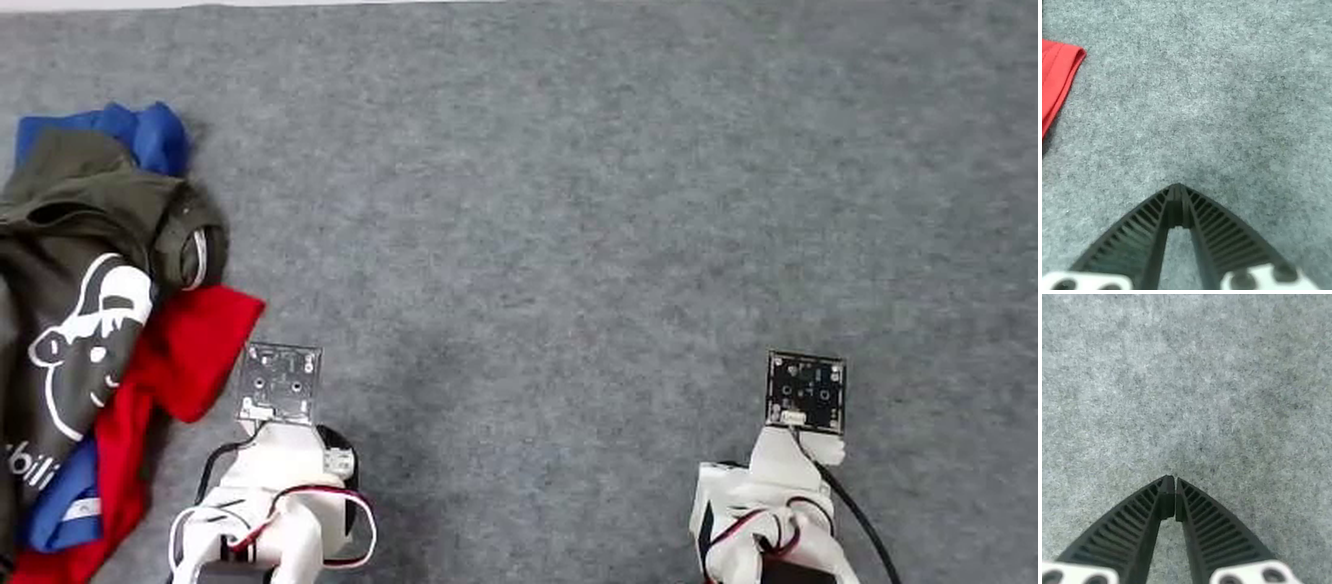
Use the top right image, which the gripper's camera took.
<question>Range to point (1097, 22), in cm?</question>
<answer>19.7 centimetres</answer>
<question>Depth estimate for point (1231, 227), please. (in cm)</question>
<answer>9.9 centimetres</answer>
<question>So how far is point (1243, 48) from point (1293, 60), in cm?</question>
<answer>3.4 centimetres</answer>
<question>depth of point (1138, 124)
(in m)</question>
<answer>0.172 metres</answer>
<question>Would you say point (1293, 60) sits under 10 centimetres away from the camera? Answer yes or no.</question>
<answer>No</answer>
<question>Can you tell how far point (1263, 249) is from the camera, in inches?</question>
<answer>3.3 inches</answer>
